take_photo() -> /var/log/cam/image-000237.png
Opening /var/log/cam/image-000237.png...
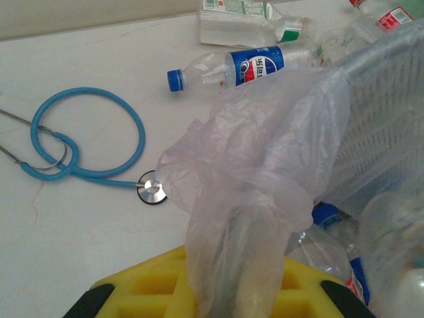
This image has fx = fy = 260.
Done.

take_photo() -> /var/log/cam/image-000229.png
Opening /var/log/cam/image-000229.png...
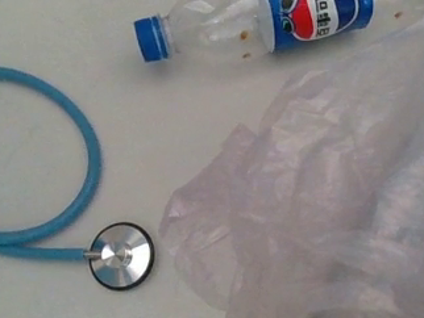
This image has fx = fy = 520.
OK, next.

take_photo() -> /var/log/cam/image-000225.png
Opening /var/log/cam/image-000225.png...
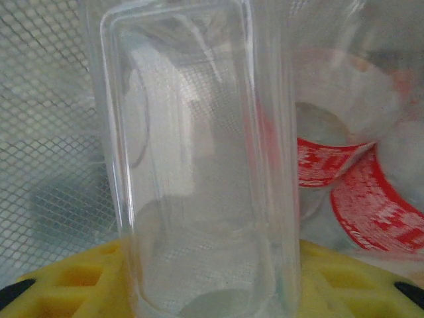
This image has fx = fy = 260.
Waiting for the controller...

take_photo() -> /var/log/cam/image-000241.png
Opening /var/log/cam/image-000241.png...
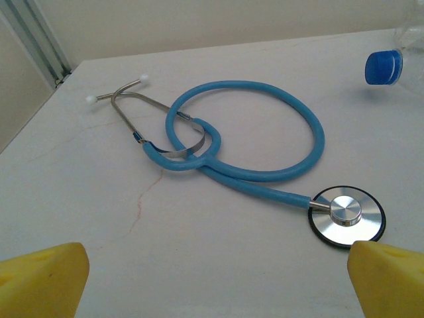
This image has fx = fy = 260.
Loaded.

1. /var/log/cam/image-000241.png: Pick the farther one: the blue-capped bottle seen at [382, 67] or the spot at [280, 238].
The blue-capped bottle seen at [382, 67] is more distant.
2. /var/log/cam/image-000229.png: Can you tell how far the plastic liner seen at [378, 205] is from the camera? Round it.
It's 0.07 m away.
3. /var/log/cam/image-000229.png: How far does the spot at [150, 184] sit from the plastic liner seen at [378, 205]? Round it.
Roughly 0.31 m.
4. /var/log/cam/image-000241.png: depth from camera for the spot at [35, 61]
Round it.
About 0.42 m.
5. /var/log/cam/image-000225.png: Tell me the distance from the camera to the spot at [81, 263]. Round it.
It's roughly 0.07 m from the lens.
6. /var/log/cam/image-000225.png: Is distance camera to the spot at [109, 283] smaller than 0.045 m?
No
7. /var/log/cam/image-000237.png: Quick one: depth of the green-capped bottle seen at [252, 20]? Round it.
0.41 m, roughly.
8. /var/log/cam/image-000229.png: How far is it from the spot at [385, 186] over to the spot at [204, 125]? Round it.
approx 0.32 m
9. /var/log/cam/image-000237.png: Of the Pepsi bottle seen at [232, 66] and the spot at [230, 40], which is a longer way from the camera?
The spot at [230, 40] lies farther out.
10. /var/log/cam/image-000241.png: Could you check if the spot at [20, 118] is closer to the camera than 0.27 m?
No
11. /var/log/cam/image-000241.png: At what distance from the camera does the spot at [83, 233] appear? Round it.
The depth is 0.20 m.
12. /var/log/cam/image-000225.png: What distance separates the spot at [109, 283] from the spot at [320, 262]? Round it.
That's roughly 0.05 m.
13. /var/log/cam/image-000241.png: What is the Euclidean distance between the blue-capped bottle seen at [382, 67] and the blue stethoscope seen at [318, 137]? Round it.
About 0.09 m apart.
